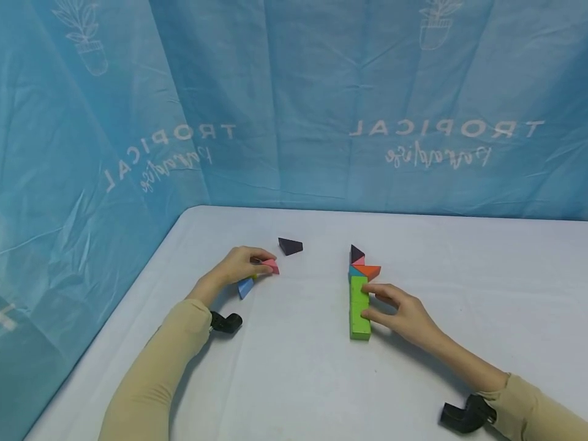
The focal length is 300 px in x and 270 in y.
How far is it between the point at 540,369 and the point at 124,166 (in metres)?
0.770

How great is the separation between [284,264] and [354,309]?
183mm

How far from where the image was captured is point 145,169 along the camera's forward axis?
2.041 feet

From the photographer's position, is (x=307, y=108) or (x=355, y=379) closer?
(x=355, y=379)

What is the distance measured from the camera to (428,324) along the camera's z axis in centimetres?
43.8

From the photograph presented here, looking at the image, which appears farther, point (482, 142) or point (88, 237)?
point (482, 142)

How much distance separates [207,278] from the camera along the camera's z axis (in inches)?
20.29

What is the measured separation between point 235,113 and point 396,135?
35.4cm

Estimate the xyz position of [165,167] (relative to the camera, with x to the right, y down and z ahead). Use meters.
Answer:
(-0.298, -0.135, 0.684)

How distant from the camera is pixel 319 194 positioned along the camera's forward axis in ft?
2.527

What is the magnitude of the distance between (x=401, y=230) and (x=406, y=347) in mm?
311

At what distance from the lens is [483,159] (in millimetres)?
637

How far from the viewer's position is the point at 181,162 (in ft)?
2.293

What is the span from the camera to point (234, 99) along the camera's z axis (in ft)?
2.003

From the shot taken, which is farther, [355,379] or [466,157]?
[466,157]

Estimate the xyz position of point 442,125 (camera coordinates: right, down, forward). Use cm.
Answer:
(31.3, -22.3, 62.5)

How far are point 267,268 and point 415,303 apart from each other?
0.893 ft

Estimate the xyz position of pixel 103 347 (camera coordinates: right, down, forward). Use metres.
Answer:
(-0.322, 0.239, 0.501)

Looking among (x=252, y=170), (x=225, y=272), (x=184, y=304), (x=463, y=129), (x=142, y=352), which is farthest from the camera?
(x=252, y=170)

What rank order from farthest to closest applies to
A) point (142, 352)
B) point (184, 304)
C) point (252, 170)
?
1. point (252, 170)
2. point (184, 304)
3. point (142, 352)

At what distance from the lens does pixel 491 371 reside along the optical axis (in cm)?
38.0

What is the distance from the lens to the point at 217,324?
0.484m

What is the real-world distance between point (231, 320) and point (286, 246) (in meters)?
0.211
